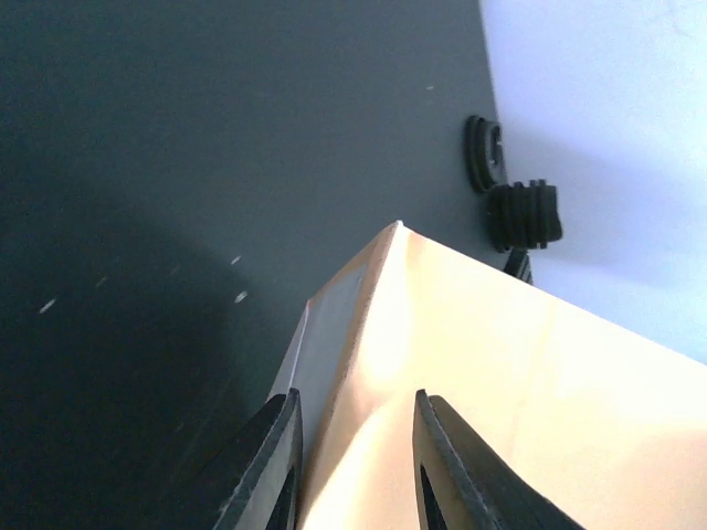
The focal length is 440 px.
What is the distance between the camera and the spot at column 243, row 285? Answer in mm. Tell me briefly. The camera is separated from the spot at column 243, row 285 by 202 mm.
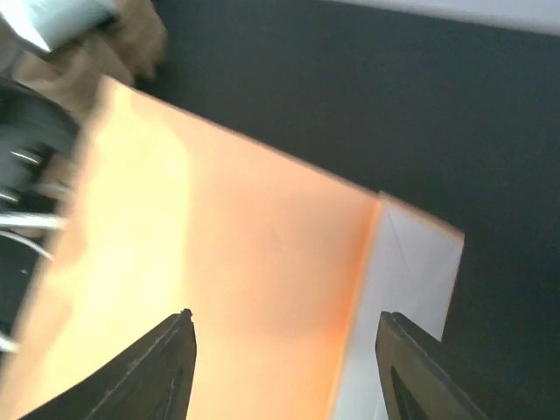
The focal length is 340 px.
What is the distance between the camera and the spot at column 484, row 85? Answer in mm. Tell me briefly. The camera is separated from the spot at column 484, row 85 by 422 mm.
